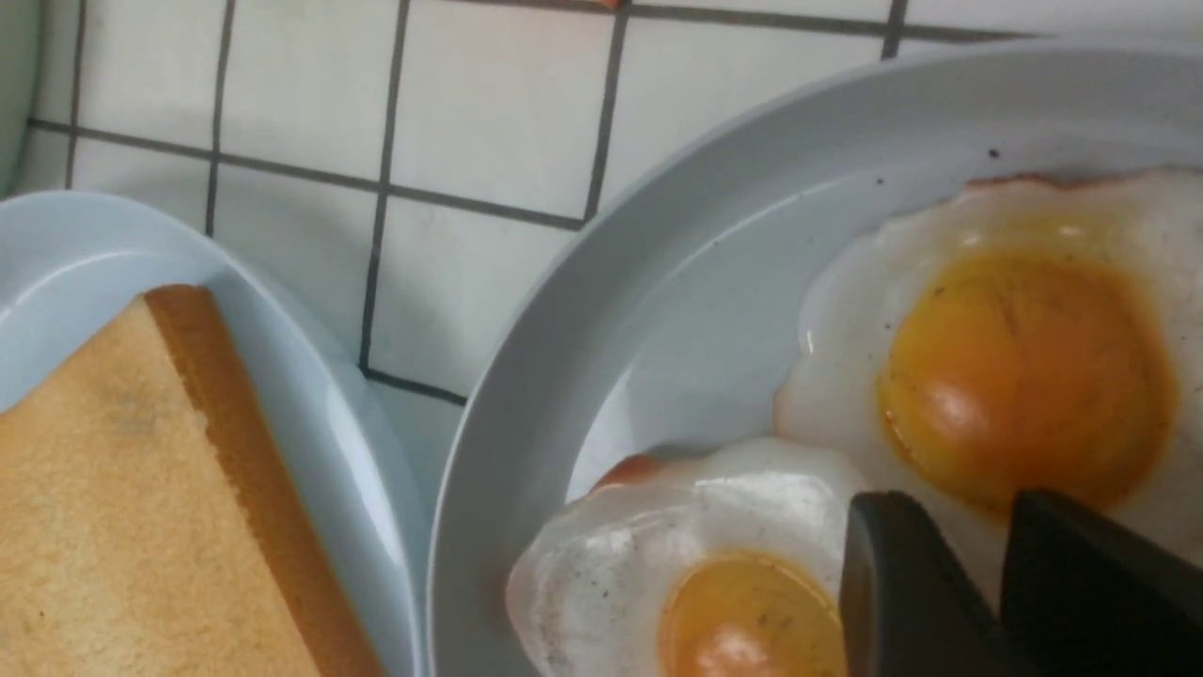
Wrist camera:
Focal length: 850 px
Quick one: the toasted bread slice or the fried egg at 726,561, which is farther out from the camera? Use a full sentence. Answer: As for the fried egg at 726,561 and the toasted bread slice, the farther away is the toasted bread slice.
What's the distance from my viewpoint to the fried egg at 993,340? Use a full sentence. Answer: From the lens, the fried egg at 993,340 is about 121 millimeters away.
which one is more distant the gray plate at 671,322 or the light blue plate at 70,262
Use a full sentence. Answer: From the camera's viewpoint, the farther of the gray plate at 671,322 and the light blue plate at 70,262 is the light blue plate.
